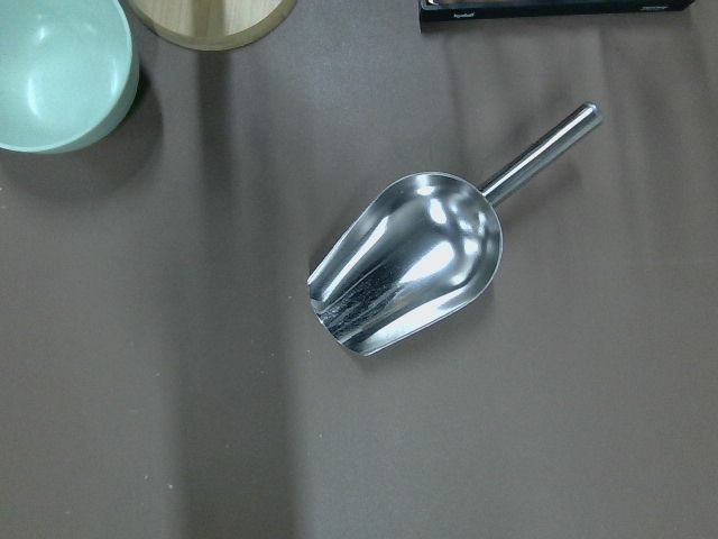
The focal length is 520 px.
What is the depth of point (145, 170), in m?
0.40
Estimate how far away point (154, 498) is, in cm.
38.5
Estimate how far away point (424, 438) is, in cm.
38.6
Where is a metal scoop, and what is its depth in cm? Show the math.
Location: (420, 255)
Endpoints: (418, 174), (500, 256)
Size in pixels = sqrt((500 - 418)^2 + (256 - 174)^2) = 116 px
True size ≈ 7.9 cm
Distance = focal length * true size / size in pixels = 520 * 7.9 / 116 = 35.4 cm
